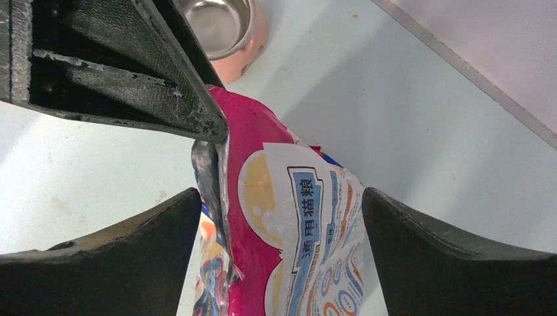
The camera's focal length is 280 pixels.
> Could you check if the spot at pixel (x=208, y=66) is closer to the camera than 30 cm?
yes
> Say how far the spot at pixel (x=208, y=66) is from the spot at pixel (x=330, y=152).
28.6 cm
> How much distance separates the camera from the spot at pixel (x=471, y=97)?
44.3 cm
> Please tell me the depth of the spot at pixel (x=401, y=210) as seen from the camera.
10.6 cm
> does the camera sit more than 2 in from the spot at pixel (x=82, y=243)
yes
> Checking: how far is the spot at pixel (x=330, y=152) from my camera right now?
42.5 cm
